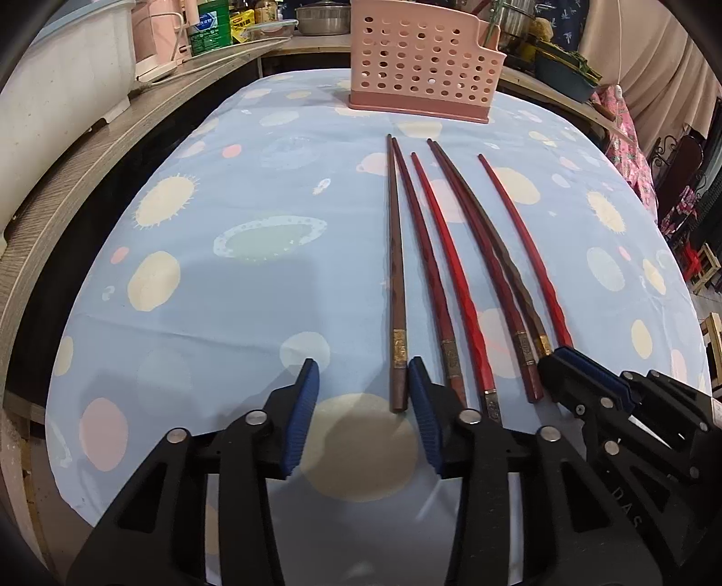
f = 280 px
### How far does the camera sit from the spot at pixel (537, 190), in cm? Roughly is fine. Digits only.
21

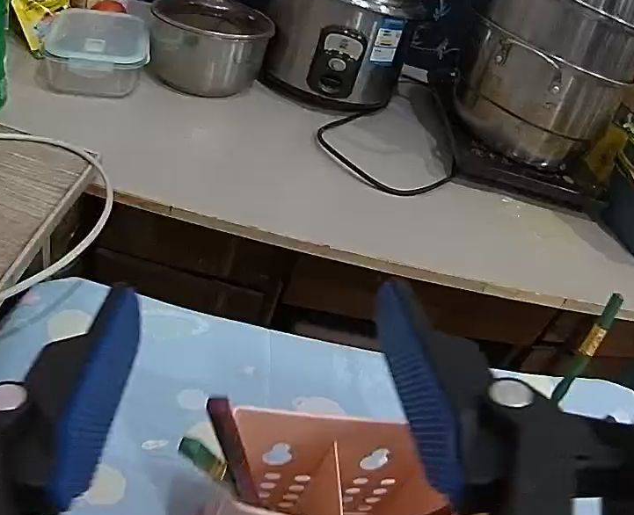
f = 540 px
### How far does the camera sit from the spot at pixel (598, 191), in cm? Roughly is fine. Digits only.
80

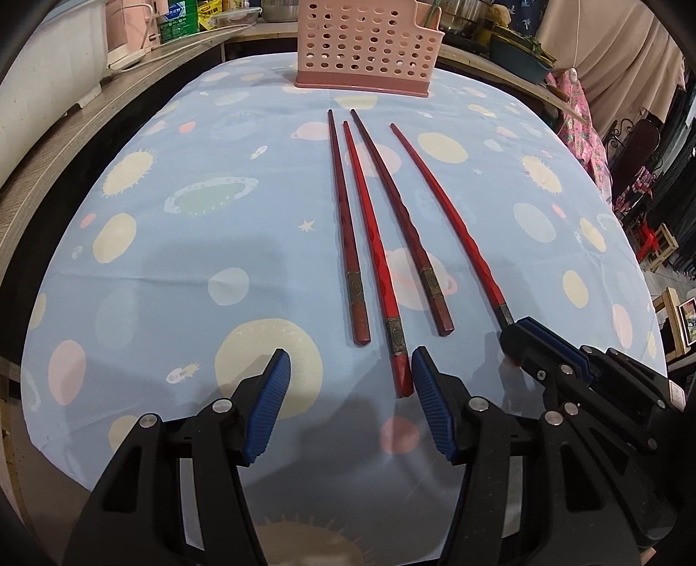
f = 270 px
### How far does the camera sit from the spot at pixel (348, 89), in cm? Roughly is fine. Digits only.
29

